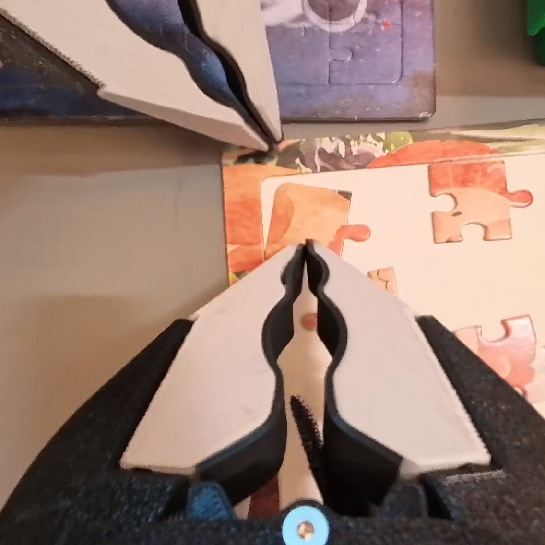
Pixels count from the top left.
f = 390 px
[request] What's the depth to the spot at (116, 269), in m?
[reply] 0.173 m.
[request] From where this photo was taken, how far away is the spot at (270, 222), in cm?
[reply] 16.7 cm.
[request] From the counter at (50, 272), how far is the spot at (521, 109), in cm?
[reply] 21.4 cm.
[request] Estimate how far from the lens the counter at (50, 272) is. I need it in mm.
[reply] 177 mm.
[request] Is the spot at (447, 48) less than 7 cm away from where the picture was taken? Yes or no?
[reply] No.
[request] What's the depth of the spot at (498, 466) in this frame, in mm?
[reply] 59 mm.
